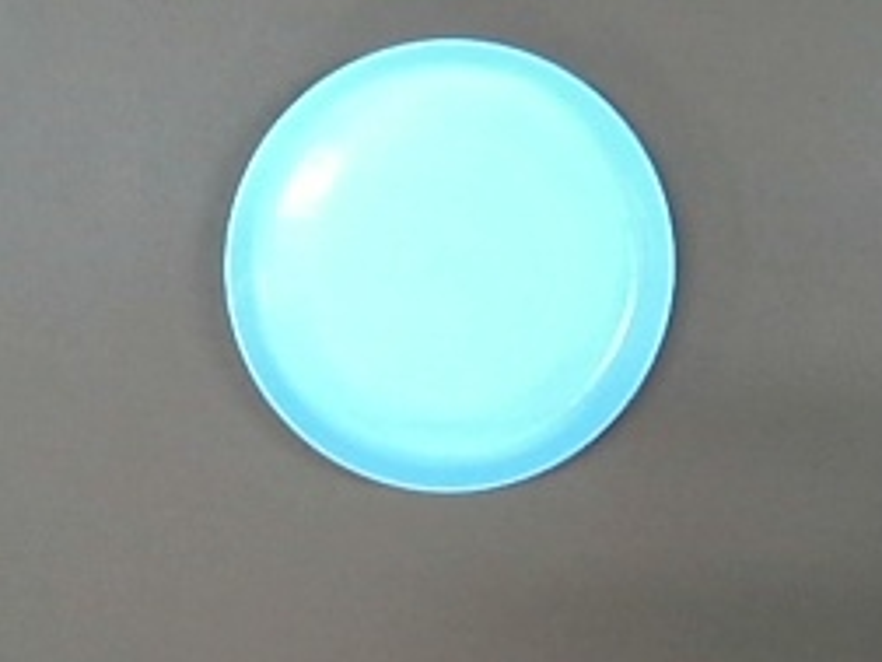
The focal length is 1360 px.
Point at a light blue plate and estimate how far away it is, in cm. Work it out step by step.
Location: (446, 239)
Endpoints: (291, 424), (610, 105)
Size in the image = sqrt((610 - 291)^2 + (424 - 105)^2) = 451 px
Physical size: about 18.7 cm
Distance = focal length * physical size / size in the image = 1360 * 18.7 / 451 = 56.4 cm
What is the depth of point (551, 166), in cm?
56.7
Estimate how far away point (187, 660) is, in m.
0.609
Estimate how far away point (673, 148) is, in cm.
57.1
